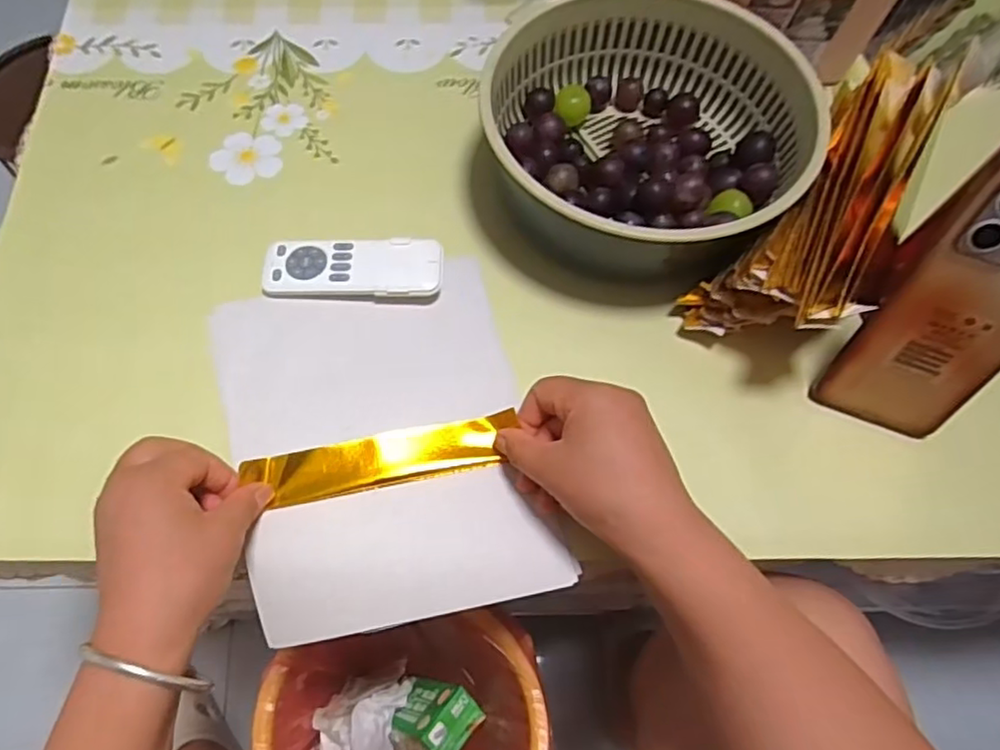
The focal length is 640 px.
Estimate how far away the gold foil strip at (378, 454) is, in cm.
40.8
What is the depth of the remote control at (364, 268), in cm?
46.1
